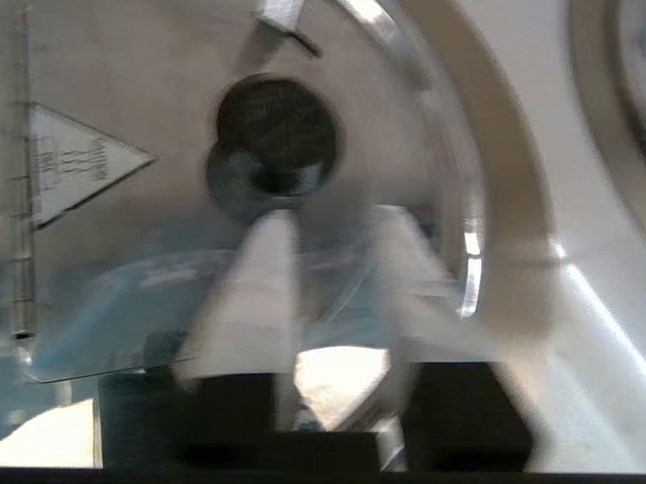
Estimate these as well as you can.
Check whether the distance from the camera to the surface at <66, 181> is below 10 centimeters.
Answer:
no
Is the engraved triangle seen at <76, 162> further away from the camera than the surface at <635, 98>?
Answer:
no
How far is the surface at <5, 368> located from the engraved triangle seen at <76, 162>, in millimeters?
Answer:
Approximately 72 millimeters.
